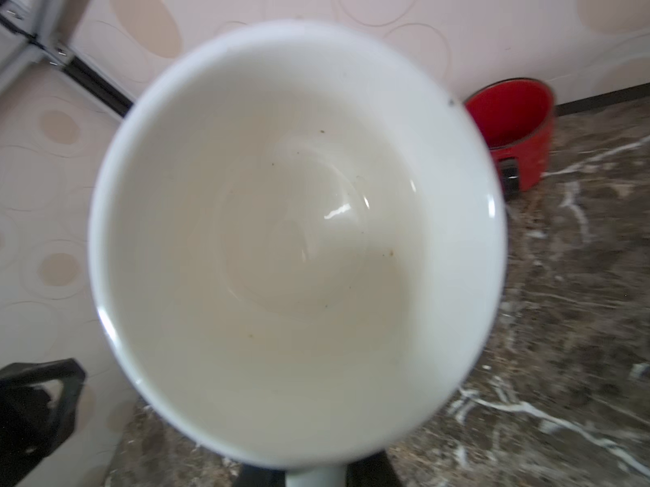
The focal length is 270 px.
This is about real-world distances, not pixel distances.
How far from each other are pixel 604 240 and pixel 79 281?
788 mm

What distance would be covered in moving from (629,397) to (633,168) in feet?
0.66

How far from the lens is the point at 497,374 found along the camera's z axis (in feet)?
0.86

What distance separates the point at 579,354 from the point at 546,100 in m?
0.22

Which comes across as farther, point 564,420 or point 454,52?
point 454,52

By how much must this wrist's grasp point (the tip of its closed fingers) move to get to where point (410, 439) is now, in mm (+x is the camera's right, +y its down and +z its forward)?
(88, 134, 182)

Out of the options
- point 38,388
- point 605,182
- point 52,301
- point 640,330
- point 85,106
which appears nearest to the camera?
point 38,388

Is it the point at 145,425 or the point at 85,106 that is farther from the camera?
the point at 85,106

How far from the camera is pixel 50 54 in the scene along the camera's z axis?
465mm

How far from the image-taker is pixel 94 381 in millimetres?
535

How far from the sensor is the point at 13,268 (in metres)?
0.45

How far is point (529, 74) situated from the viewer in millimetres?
348

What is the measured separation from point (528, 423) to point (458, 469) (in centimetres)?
7.1

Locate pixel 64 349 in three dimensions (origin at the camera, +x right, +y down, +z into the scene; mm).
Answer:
(-490, 186, 499)

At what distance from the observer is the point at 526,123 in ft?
0.99

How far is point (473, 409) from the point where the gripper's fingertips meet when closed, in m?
0.24

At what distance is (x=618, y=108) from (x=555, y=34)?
0.10 metres

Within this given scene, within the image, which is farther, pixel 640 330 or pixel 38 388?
pixel 640 330

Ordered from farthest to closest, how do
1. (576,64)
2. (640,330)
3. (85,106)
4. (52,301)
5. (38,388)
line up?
(85,106), (52,301), (576,64), (640,330), (38,388)

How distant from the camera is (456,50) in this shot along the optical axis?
0.35 metres

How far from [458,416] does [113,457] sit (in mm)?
620

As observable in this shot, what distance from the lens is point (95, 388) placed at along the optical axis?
535mm

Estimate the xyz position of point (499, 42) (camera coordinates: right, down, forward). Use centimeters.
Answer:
(20.6, -22.4, 32.7)

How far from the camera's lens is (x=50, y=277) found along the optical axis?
48.5 centimetres

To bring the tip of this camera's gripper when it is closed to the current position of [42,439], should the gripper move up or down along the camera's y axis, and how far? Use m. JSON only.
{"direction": "down", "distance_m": 0.078}

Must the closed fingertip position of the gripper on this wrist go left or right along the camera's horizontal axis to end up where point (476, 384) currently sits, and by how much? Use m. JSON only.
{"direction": "right", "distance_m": 0.149}

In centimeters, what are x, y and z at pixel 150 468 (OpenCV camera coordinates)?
(-28.7, 34.7, 44.3)
